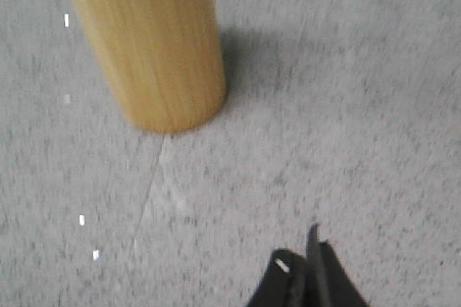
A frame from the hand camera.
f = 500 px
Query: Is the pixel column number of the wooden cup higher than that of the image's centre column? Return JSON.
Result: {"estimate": "no"}
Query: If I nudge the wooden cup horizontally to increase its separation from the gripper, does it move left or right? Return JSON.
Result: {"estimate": "left"}
